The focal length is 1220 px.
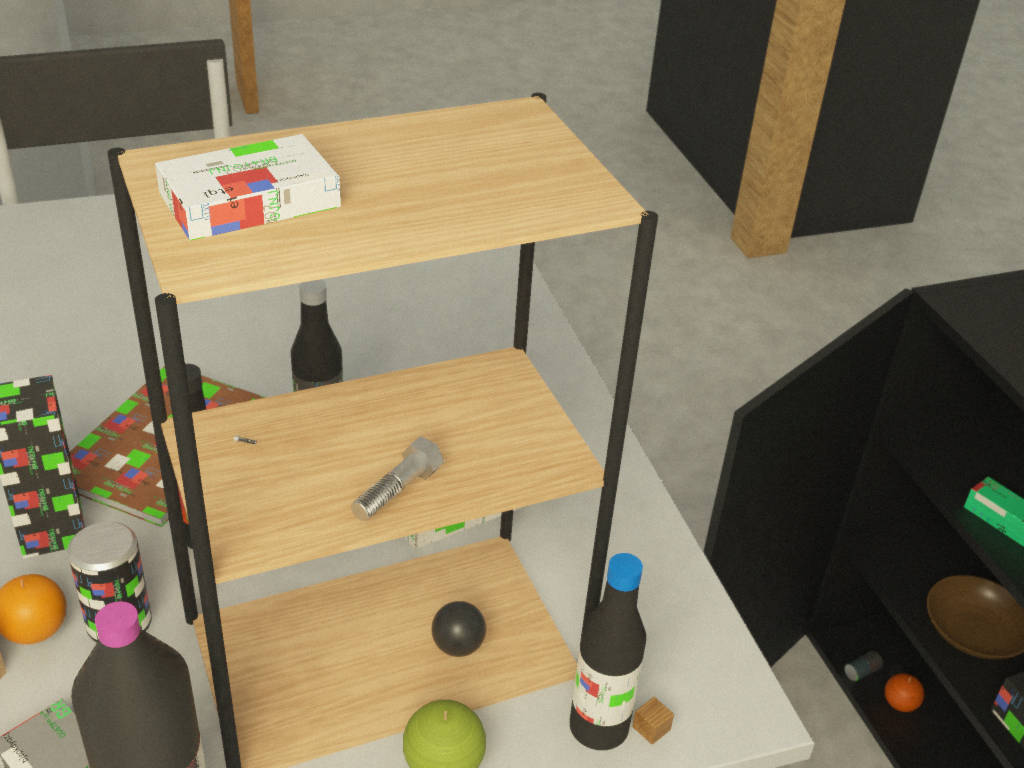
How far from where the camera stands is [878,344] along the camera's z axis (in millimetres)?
1780

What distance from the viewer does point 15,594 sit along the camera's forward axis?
48.12 inches

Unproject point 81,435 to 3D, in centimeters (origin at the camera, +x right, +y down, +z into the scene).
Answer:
(-52.9, 6.3, 150.6)

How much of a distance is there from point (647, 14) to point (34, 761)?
3953 millimetres

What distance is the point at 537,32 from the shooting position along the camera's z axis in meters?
4.364

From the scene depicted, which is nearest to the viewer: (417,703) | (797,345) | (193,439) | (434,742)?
(193,439)

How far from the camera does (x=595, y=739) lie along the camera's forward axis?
1.185m

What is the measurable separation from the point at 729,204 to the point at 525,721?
8.088 ft

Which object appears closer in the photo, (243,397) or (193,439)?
(193,439)

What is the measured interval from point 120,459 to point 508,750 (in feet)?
1.957

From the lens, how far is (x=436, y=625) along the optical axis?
124.3 cm

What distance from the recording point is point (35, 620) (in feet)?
4.000

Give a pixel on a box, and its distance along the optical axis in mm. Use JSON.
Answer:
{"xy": [247, 186], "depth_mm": 866}

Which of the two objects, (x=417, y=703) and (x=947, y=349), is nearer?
(x=417, y=703)

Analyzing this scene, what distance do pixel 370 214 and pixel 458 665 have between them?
0.551 metres

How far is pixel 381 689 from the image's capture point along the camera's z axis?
122.9 cm

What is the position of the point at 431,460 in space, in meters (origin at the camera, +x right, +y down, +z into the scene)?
(-0.070, 0.066, 1.061)

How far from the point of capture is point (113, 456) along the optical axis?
146.0 centimetres
